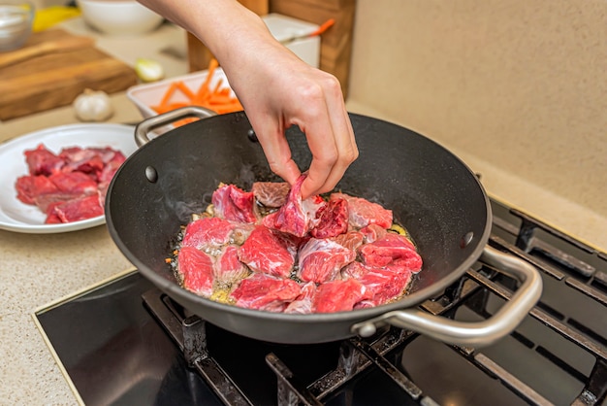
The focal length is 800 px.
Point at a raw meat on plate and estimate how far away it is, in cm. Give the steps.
Pixel: (68, 182)
Endpoints: (16, 192), (125, 159)
Span in the image = √((125 − 16)² + (192 − 159)²) = 114 px
True span ≈ 11.4 cm
Depth = focal length × true span ÷ span in the image = 800 × 11.4 ÷ 114 = 80.0 cm
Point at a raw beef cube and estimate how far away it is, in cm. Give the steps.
Pixel: (266, 292)
Endpoints: (230, 294), (299, 291)
Span in the image = √((299 − 230)² + (294 − 291)²) = 69 px
True span ≈ 5.4 cm
Depth = focal length × true span ÷ span in the image = 800 × 5.4 ÷ 69 = 62.6 cm
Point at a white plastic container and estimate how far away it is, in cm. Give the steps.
Pixel: (294, 32)
Endpoints: (269, 14), (319, 56)
Span in the image = √((319 − 269)² + (56 − 14)²) = 65 px
True span ≈ 7.8 cm
Depth = focal length × true span ÷ span in the image = 800 × 7.8 ÷ 65 = 96.0 cm
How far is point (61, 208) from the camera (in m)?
0.763
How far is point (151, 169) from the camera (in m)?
0.691
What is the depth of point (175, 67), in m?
1.089
